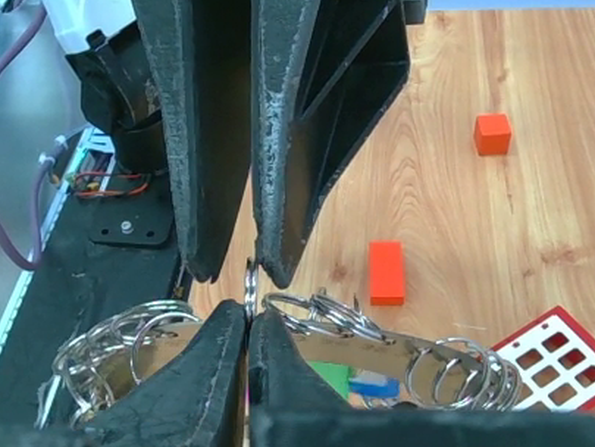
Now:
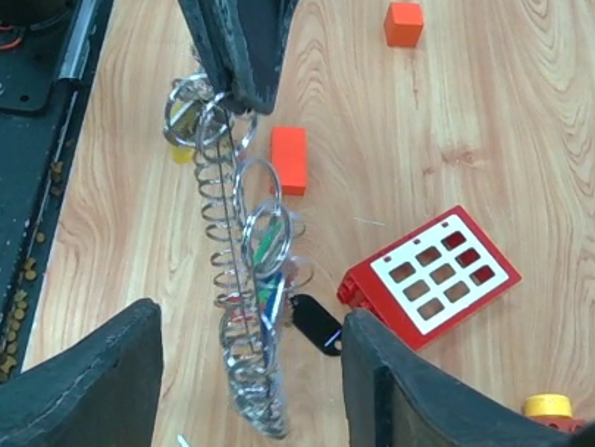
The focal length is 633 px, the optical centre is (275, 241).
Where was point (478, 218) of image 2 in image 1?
[583, 317]
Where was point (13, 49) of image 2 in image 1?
[142, 192]
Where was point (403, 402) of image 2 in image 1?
on the gripper
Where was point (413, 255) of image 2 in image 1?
[513, 358]
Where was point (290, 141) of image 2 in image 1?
[387, 254]
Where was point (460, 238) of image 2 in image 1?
[562, 339]
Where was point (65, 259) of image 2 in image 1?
hidden
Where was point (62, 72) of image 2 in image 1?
[182, 209]
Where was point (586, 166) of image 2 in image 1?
out of view
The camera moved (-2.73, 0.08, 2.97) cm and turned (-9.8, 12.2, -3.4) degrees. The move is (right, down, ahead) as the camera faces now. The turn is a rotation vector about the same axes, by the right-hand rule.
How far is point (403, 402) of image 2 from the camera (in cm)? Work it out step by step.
In image 1: it moves with the camera, so can't triangulate
Estimated depth ≈ 8.6 cm
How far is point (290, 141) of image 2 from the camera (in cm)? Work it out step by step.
In image 1: (387, 254)
Lens distortion: small
Corrected for the turn = (387, 254) rotated by (9.8, -12.2, 3.4) degrees = (254, 148)
Parallax in x = 254 - 290 = -36 px
Pixels from centre = 254 - 275 = -21 px
Depth = (focal length · move right - pixels from centre · move ahead) / parallax = (633 · (-2.73) - (-21) · 2.97) / (-36) = (-1728.09 - (-62.37)) / (-36) = -1665.72 / (-36) = 46.3 cm
